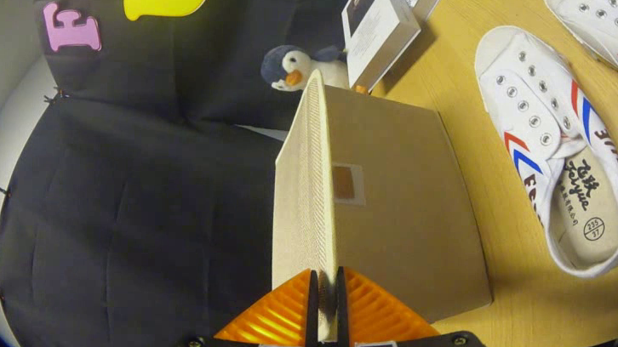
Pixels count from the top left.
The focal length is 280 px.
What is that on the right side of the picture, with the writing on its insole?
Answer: A white canvas sneaker
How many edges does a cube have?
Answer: Twelve
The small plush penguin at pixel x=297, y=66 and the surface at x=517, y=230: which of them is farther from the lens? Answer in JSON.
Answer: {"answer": "small plush penguin at pixel x=297, y=66"}
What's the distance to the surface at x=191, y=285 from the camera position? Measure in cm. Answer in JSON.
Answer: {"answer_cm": 76.9}
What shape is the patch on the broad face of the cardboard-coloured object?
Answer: The patch is roughly rectangular.
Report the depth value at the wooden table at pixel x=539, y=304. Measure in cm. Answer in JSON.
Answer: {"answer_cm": 16.2}
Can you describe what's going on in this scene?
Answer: An orange gripper is at the edge of a tan, cardboard-like object standing on a wooden surface. White lace-up shoes with red and blue stripes sit on one side, and a plush penguin peeks out from behind. Black material covers the background, with pink and yellow shapes near the top.
